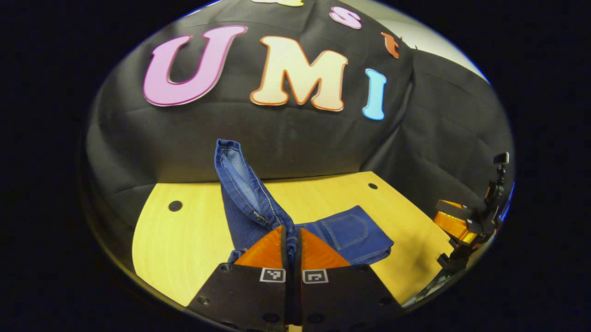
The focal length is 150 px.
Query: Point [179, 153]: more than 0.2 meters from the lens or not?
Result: yes
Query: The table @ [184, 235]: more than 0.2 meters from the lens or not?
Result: yes
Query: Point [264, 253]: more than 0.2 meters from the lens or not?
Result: no
